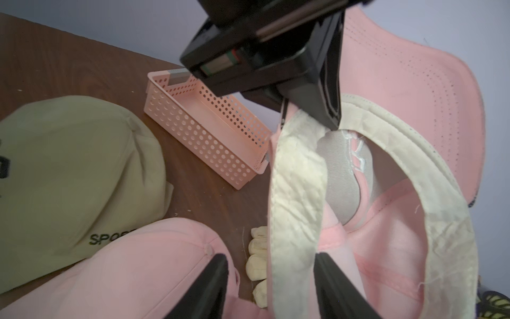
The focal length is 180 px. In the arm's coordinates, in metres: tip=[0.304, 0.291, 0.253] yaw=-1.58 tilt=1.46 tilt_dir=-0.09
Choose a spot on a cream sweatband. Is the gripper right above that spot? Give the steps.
Cream sweatband: pixel (295, 193)
Where the gripper would land: (264, 262)
Error right in the picture ≈ -0.005 m (as if seen from straight overhead; perspective puts the point's pixel right of the landing spot)
Error up in the picture ≈ 0.018 m
Picture right, in the arm's axes = (cos(yaw), sin(yaw)) = (cos(-1.58), sin(-1.58)) = (-0.009, -1.000)
Picture up, in the arm's axes = (-sin(yaw), cos(yaw)) = (1.000, -0.009)
Move = error right · picture right + error up · picture up = -0.005 · (-0.009, -1.000) + 0.018 · (1.000, -0.009) = (0.018, 0.005) m
Goal = tip + move = (0.304, 0.291) + (0.018, 0.005) = (0.322, 0.296) m
Length of the move = √(0.018² + 0.005²) = 0.019 m
Lined up (within 0.02 m)? 0.019 < 0.02, so yes
